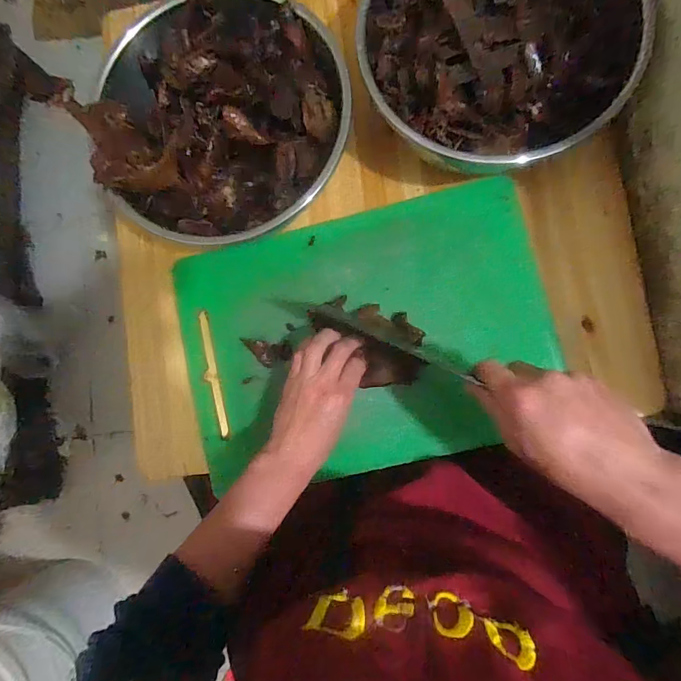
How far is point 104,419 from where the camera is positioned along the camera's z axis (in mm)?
1233

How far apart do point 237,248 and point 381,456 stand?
0.329 m

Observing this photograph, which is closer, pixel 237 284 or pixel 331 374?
pixel 331 374

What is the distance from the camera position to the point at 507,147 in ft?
1.500

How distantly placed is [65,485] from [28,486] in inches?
3.69

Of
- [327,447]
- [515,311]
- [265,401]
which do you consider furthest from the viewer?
[265,401]

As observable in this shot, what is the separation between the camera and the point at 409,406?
51.1cm

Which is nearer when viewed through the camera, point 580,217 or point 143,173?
point 143,173

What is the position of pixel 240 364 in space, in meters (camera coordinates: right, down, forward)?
(-0.131, 0.032, 0.542)

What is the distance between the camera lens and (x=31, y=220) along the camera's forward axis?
1201mm

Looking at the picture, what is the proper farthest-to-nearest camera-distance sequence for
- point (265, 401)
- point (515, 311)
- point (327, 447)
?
point (265, 401)
point (515, 311)
point (327, 447)

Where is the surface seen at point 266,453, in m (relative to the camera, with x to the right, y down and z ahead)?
(-0.077, 0.118, 0.432)

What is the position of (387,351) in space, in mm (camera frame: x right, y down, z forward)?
(58, 13, 512)

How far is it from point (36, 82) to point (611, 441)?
1548 millimetres

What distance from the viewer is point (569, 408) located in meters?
0.301

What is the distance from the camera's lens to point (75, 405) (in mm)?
1209

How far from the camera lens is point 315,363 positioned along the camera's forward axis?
0.451 metres

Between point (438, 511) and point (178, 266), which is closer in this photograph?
point (438, 511)

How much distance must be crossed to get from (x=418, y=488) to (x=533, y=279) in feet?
0.929

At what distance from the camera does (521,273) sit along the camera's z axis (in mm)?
499

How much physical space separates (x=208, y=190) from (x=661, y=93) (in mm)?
520

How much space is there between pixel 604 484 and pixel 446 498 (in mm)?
218

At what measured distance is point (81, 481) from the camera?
121.9 centimetres
